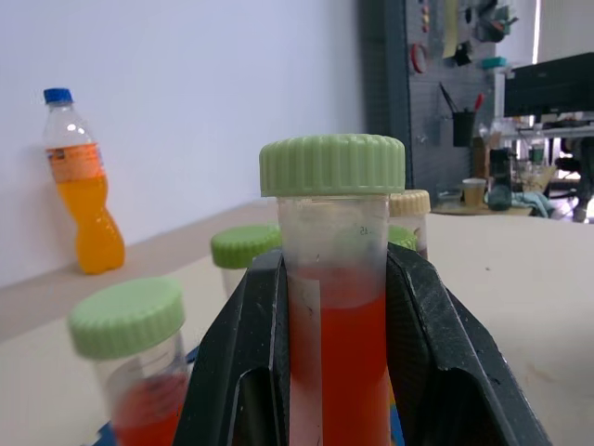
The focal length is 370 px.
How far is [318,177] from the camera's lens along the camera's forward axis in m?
0.071

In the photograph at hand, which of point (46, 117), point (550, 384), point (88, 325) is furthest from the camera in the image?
point (46, 117)

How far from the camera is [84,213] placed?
489 millimetres

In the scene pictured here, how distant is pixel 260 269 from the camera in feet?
0.265

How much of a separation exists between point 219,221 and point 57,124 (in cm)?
31.6

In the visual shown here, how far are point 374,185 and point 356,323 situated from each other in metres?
0.030

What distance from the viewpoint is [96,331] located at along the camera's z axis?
10.9cm

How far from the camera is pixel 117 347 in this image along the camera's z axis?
11.1 cm

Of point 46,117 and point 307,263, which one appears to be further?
point 46,117

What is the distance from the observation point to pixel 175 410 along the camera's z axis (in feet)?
0.417

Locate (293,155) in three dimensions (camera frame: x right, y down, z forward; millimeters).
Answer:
(-1, -14, 72)

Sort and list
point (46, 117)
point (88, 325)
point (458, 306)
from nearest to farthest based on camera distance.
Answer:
point (458, 306) < point (88, 325) < point (46, 117)

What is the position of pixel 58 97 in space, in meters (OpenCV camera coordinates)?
(-0.312, -0.167, 0.474)

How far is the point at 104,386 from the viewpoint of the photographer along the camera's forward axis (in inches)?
4.76

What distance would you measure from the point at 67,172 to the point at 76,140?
0.044m

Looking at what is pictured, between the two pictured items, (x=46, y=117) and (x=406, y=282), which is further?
(x=46, y=117)

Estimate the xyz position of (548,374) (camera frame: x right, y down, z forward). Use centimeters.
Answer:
(15.2, 9.1, 21.8)

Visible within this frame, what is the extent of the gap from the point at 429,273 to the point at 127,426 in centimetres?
11.3

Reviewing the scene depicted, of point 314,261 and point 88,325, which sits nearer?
point 314,261

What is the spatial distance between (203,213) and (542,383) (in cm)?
63.3

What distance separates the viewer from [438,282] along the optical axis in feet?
0.241

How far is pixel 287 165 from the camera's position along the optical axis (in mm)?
73

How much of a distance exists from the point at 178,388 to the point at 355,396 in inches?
2.97
